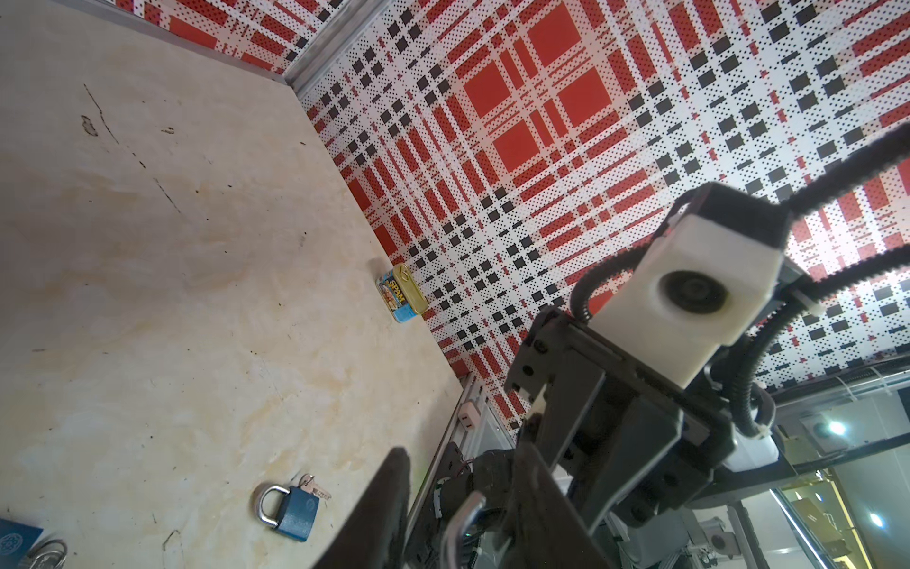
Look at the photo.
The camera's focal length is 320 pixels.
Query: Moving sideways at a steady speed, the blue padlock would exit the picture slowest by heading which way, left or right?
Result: Right
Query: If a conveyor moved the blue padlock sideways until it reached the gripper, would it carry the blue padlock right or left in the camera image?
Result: Right
